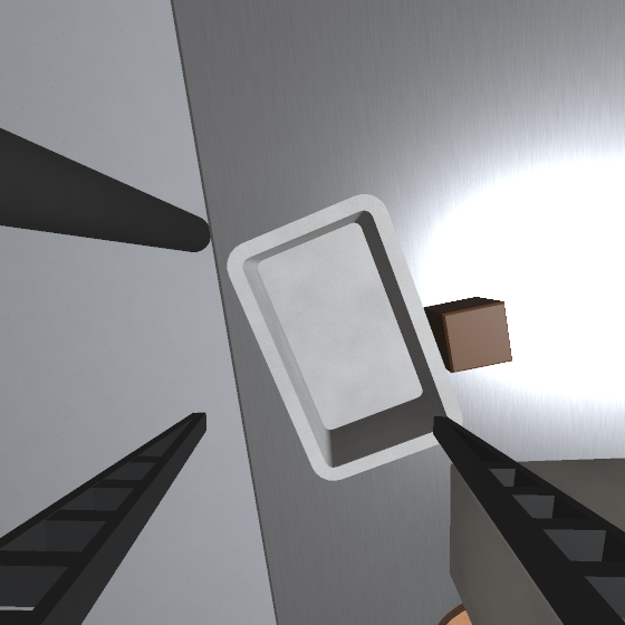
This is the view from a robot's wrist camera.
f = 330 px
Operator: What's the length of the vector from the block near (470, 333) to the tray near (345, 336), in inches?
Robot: 2.3 inches
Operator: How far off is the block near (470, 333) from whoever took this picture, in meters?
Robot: 0.143 meters
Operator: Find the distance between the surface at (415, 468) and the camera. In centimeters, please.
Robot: 18.1 centimeters
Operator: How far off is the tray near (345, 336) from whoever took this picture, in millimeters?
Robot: 169 millimeters
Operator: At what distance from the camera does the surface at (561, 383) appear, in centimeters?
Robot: 17.4 centimeters
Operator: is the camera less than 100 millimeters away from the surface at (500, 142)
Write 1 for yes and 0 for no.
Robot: 0
